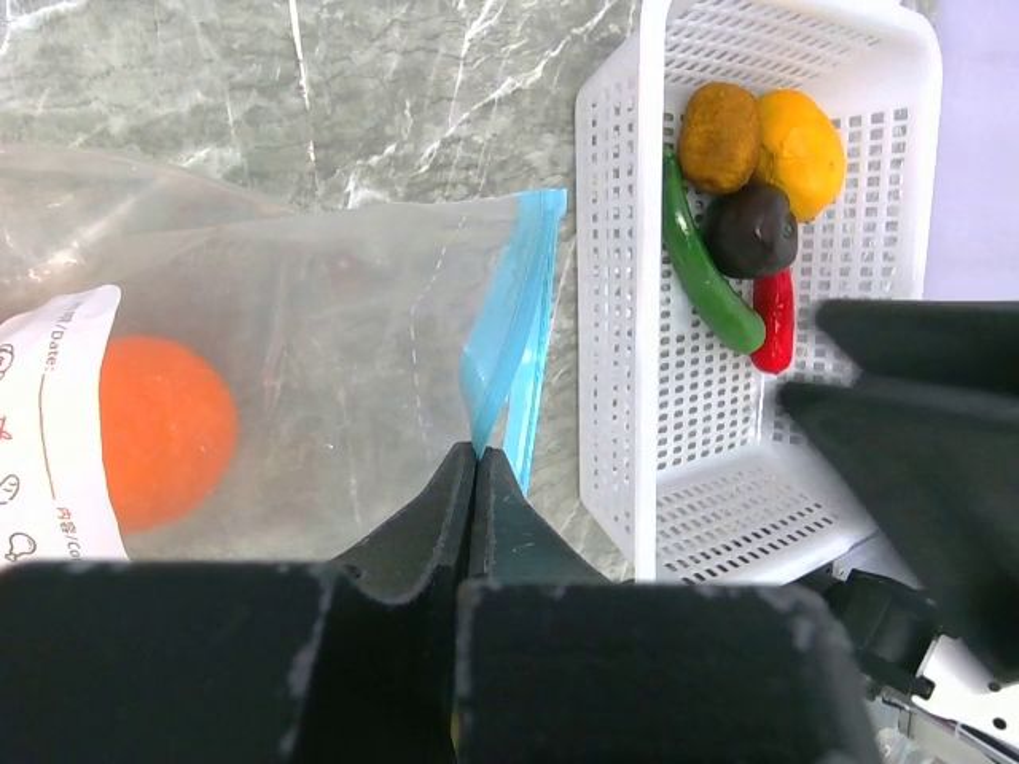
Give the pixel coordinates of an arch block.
I can't find the arch block in this picture.

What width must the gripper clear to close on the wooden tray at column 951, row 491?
I can't spot any wooden tray.

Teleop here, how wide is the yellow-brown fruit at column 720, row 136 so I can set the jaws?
5cm or so.

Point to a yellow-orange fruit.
column 798, row 153

